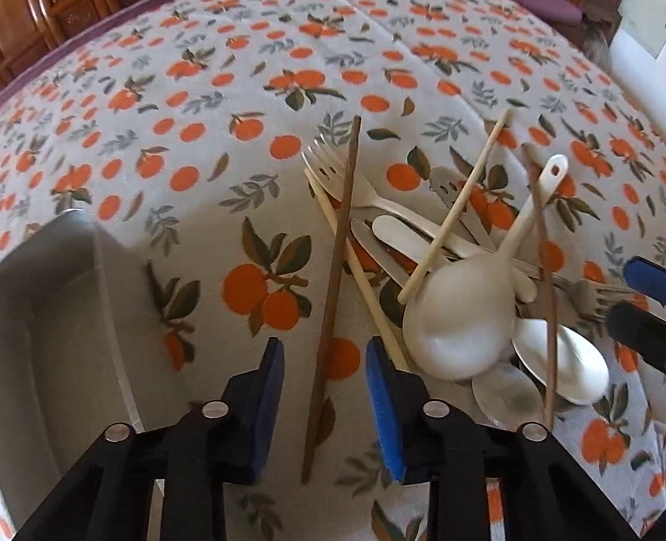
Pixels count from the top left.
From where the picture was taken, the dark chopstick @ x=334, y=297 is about 16.7 cm away.
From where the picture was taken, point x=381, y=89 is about 23.0 cm away.
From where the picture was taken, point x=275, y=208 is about 18.9 cm away.
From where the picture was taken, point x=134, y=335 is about 12.4 cm away.
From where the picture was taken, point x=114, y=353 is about 10.3 cm away.
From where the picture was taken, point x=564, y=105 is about 23.3 cm away.
